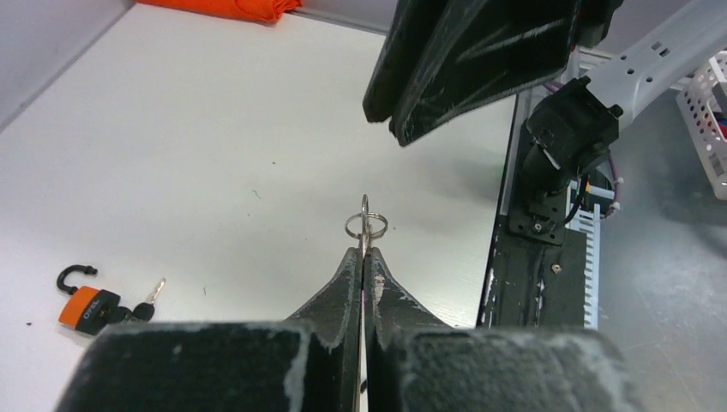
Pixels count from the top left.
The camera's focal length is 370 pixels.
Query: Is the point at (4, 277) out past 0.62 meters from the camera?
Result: No
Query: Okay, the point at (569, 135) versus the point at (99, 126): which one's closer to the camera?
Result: point at (569, 135)
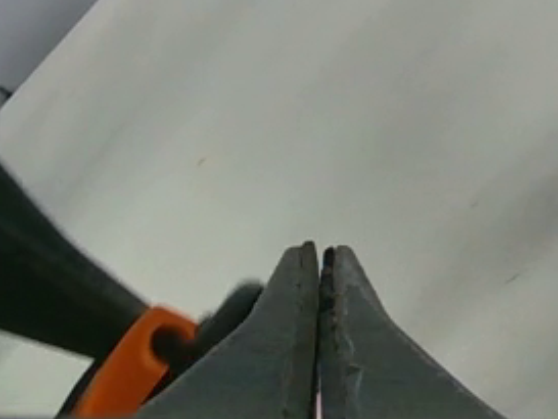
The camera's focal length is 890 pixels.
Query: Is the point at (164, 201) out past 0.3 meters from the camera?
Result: Yes
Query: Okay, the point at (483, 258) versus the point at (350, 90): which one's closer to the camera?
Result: point at (483, 258)
